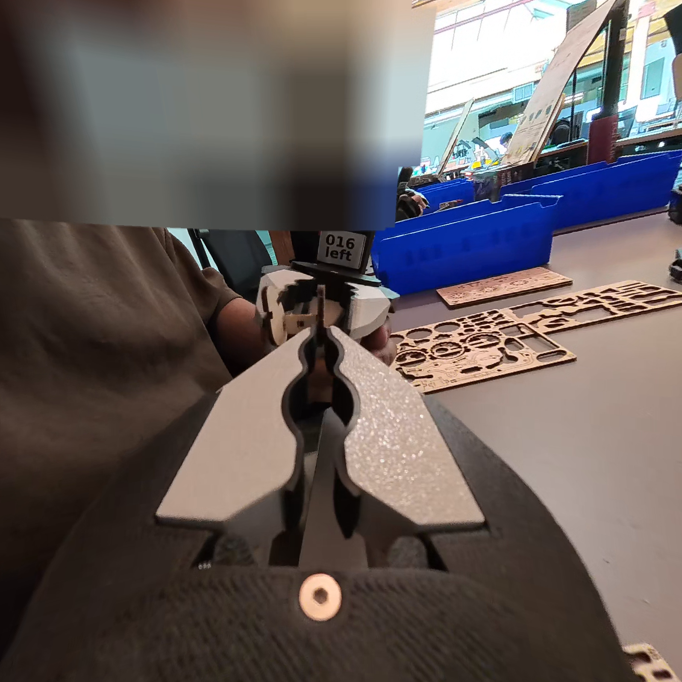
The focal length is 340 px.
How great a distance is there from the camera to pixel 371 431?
0.083m

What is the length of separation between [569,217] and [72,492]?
974mm

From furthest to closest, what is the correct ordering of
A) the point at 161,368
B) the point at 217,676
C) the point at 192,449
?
the point at 161,368 → the point at 192,449 → the point at 217,676

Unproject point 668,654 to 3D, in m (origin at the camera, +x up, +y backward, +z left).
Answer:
(-0.122, -0.134, -0.127)

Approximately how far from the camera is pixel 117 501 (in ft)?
0.207

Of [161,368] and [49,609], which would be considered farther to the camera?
[161,368]

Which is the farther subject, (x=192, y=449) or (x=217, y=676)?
(x=192, y=449)

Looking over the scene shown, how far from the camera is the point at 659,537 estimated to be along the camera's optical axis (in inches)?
6.87

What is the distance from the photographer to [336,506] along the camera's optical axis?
21.2 cm

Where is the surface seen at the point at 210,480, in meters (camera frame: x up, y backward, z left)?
(-0.029, -0.068, 0.027)

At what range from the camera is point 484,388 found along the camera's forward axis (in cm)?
32.2

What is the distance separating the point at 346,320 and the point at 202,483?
111mm

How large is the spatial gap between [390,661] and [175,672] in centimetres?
2.7

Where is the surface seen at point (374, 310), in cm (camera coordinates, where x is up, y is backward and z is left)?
(1.6, -19.3, -1.8)

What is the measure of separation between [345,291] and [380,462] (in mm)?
174

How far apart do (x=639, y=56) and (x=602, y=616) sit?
6.463 meters

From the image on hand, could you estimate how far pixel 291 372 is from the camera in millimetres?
102

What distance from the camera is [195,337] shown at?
32.4cm

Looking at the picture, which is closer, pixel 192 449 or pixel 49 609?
pixel 49 609

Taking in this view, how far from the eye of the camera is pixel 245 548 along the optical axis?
0.056 m

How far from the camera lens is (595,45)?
4.659 m

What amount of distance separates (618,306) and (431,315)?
0.208 m

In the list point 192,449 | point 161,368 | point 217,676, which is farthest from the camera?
point 161,368
